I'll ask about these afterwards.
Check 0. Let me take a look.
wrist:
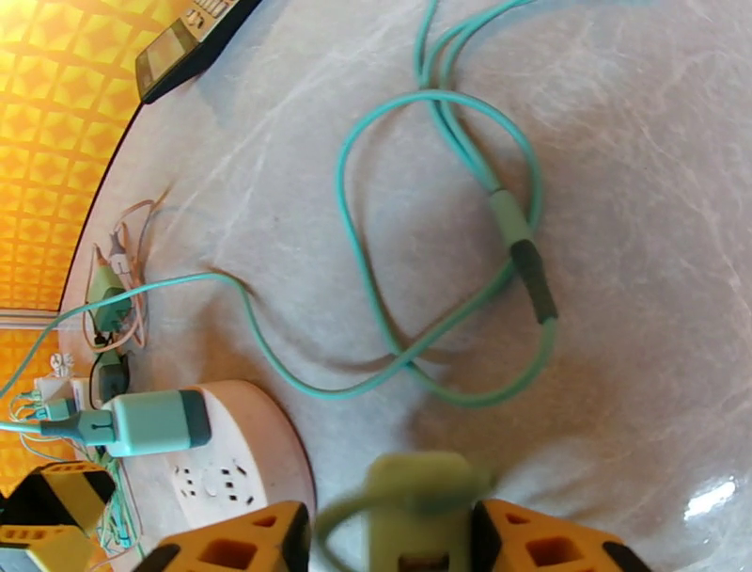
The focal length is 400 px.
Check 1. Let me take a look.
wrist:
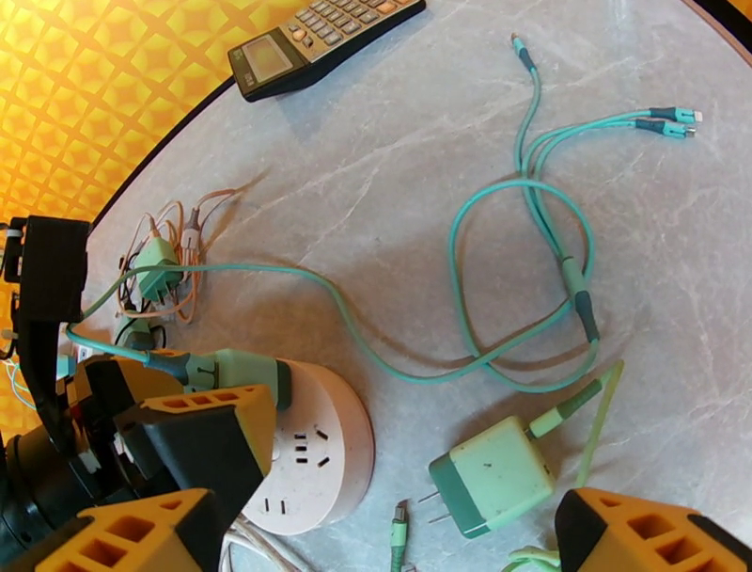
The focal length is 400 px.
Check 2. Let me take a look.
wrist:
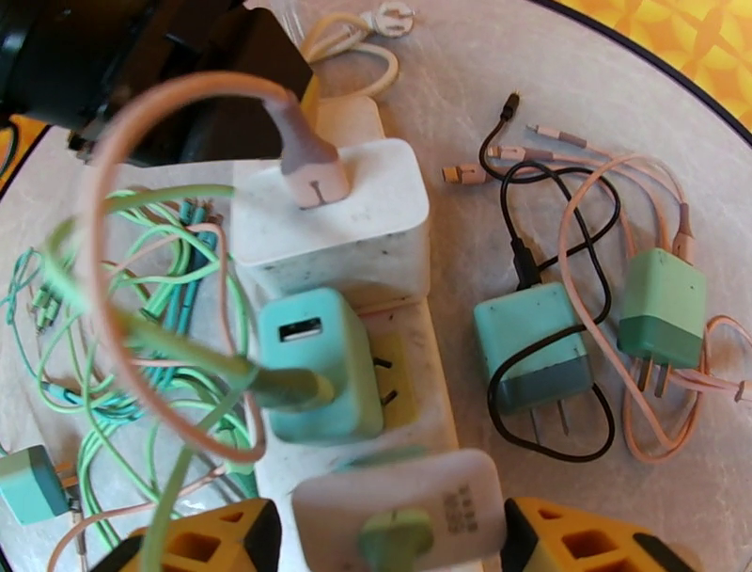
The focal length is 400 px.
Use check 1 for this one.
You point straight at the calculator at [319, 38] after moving 6 cm left and 17 cm up.
